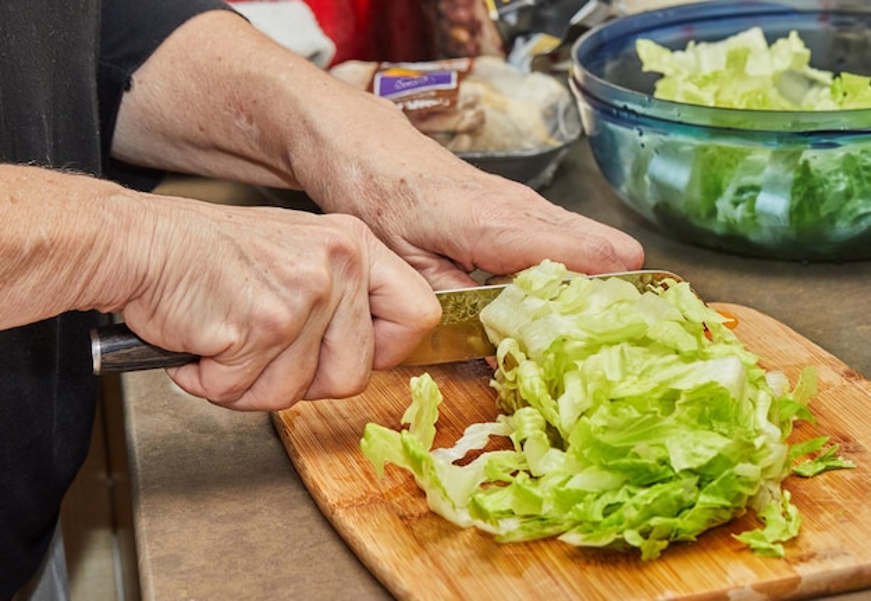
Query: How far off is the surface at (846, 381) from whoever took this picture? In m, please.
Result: Roughly 0.97 m
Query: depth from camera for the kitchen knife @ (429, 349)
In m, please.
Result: Roughly 0.96 m
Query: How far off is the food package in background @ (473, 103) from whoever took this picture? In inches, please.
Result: Roughly 49 in
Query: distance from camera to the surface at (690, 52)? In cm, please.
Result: Roughly 122 cm
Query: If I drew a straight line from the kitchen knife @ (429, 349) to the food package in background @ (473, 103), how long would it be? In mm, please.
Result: Roughly 318 mm
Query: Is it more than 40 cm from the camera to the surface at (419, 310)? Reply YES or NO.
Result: YES
